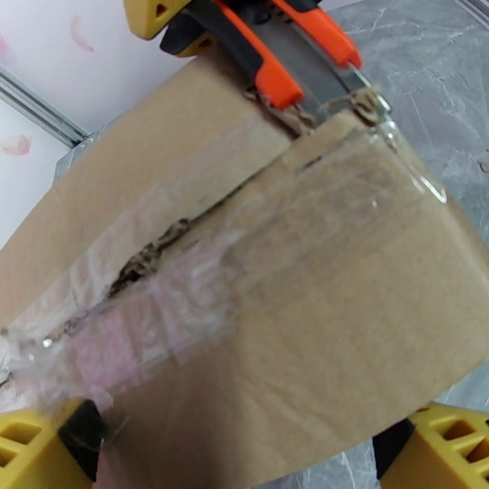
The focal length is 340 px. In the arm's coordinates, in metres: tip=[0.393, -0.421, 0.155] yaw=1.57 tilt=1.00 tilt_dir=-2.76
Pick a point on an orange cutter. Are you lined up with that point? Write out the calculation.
Orange cutter: pixel (278, 67)
Where the gripper would land if lowered vertically: (246, 418)
Gap right in the picture ≈ 0.031 m
Gap up in the picture ≈ 0.084 m
Picture right, in the arm's axes = (cos(yaw), sin(yaw)) = (cos(1.57), sin(1.57)) = (0.001, 1.000)
Picture up, in the arm's axes = (-sin(yaw), cos(yaw)) = (-1.000, 0.001)
Move = gap right × picture right + gap up × picture up = 0.031 × (0.001, 1.000) + 0.084 × (-1.000, 0.001) = (-0.084, 0.031) m
New position = tip + move = (0.393, -0.421) + (-0.084, 0.031) = (0.309, -0.390) m
Length of the move = √((-0.084)² + 0.031²) = 0.090 m
Lined up (within 0.02 m)? 0.090 ≥ 0.02, so no
